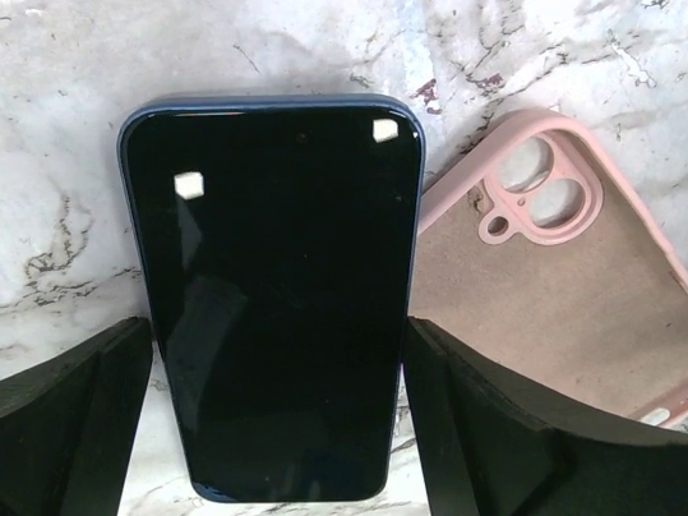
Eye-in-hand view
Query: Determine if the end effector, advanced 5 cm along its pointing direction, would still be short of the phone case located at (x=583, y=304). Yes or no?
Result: no
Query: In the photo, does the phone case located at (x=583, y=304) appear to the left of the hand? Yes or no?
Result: no
